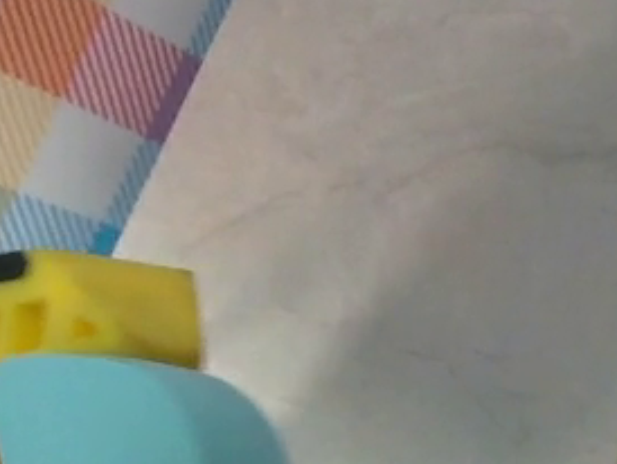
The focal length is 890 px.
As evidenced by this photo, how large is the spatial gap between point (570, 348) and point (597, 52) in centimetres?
15.4

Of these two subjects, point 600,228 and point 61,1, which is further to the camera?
point 61,1

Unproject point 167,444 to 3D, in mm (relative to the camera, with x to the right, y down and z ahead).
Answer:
(-18, 27, 118)

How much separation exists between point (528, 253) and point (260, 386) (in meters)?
0.200

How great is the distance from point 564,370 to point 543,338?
0.062 feet

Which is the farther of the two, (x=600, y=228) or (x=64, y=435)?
(x=600, y=228)

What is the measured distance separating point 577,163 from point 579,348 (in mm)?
93

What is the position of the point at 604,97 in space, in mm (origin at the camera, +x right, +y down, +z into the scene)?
(150, -68, 445)

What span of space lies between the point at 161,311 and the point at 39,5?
622mm

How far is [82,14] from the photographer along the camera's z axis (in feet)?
2.406

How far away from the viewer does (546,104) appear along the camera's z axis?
47.0 cm

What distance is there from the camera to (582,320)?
1.376ft

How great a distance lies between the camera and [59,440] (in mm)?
125

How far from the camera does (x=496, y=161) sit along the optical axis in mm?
483

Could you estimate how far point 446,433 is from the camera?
1.492 feet

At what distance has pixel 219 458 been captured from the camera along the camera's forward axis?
0.387 ft

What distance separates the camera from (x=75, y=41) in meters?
0.738

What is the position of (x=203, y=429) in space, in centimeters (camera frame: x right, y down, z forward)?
(-1.4, 2.5, 11.9)

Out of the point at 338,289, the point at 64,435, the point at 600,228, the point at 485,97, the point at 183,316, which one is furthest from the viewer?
the point at 338,289

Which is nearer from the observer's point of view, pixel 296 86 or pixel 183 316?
pixel 183 316

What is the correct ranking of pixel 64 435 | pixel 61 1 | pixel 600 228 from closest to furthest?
pixel 64 435 → pixel 600 228 → pixel 61 1

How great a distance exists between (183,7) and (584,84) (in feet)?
1.431

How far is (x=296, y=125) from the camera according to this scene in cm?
62.1
